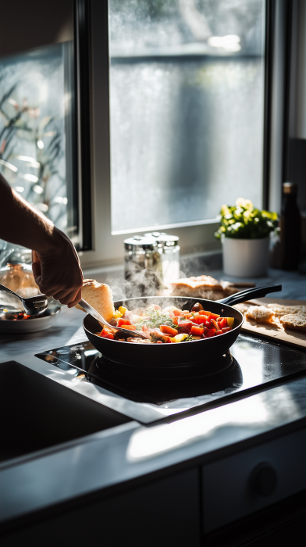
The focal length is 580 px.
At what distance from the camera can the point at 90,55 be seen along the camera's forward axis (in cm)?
184

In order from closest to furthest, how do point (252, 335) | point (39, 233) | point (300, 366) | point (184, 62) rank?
point (39, 233) → point (300, 366) → point (252, 335) → point (184, 62)

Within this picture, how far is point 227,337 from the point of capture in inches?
44.4

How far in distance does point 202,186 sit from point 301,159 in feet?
1.61

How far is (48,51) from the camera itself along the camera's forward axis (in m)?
1.78

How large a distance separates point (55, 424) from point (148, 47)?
1407 millimetres

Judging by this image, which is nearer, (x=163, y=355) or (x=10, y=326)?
(x=163, y=355)

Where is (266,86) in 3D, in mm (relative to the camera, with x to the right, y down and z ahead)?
(475, -781, 2422)

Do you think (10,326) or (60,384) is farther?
(10,326)

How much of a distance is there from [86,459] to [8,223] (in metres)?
0.39

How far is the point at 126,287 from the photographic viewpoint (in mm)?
1819

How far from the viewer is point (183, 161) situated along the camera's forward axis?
2230 mm

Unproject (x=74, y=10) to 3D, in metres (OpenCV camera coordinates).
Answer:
(-0.24, -0.82, 1.80)

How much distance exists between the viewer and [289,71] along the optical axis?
239cm

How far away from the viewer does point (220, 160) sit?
2.36m

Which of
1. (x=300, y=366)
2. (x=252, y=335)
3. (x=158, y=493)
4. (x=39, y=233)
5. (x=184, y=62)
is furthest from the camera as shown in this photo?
(x=184, y=62)

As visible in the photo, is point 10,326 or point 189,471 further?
point 10,326

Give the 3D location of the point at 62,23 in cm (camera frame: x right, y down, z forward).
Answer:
(-27, -76, 177)

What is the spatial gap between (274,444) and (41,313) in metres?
0.73

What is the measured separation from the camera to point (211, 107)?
229cm

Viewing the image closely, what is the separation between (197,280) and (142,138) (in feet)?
2.06

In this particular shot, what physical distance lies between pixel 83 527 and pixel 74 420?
0.36 metres

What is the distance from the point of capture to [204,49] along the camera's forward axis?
2201 mm
